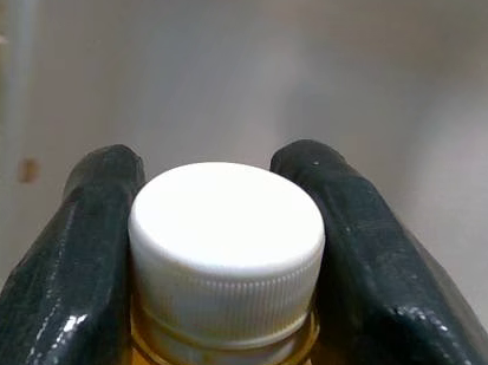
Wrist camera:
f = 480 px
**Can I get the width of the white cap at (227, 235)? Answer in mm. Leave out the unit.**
24

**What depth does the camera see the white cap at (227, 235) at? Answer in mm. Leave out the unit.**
63

